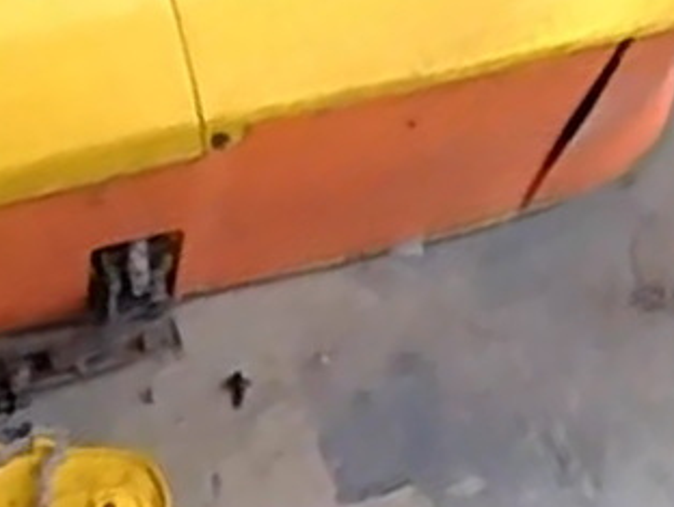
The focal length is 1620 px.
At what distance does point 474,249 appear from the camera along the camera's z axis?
3.559ft

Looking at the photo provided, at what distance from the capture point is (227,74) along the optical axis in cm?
79.6

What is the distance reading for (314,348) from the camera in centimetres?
100.9

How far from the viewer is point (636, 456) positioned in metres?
0.983

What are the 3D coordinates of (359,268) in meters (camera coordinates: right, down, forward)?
(0.015, 0.010, 1.046)

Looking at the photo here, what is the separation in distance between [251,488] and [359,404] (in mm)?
81

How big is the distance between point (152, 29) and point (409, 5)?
5.06 inches

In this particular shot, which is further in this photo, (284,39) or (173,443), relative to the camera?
(173,443)

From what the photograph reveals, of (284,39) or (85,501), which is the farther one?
(85,501)

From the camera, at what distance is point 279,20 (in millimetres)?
808

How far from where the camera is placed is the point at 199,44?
0.798m

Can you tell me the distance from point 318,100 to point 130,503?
27.4cm

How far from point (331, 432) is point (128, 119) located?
265mm

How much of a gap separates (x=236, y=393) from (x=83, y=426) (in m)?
0.095

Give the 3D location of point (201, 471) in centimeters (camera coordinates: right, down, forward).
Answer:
(-8.0, 12.9, 95.1)

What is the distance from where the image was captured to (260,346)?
1004 mm

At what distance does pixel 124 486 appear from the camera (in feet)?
3.053

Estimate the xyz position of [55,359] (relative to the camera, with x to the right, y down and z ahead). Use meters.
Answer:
(-0.160, 0.060, 0.920)

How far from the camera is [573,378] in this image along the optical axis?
101.5 cm

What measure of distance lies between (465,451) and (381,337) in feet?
0.326
